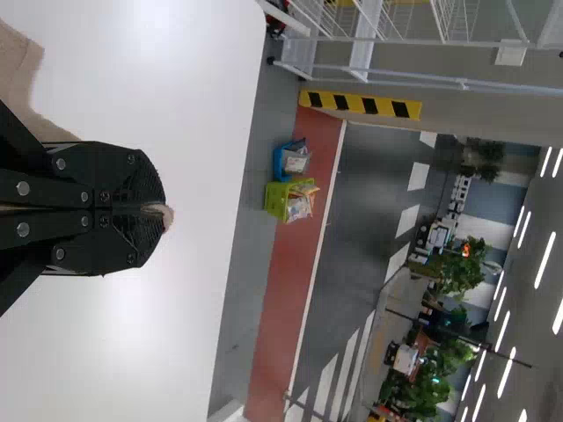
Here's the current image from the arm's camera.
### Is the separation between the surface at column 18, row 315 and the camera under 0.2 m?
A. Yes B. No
B

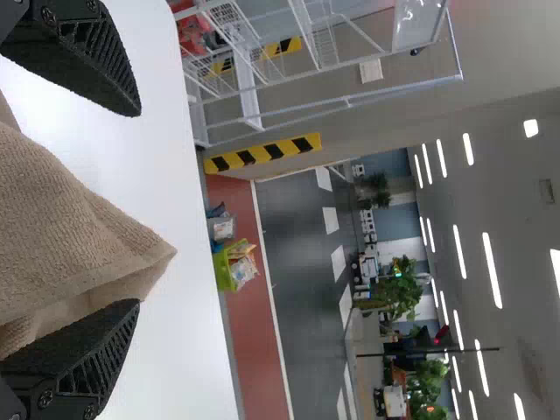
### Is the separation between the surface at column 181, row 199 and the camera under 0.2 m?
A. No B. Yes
A

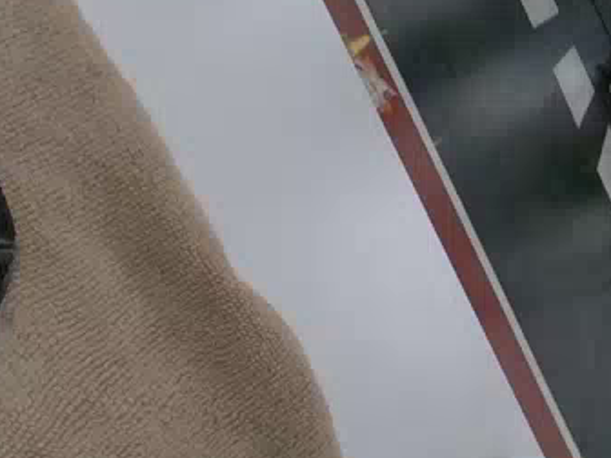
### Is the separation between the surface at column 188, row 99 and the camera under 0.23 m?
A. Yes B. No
B

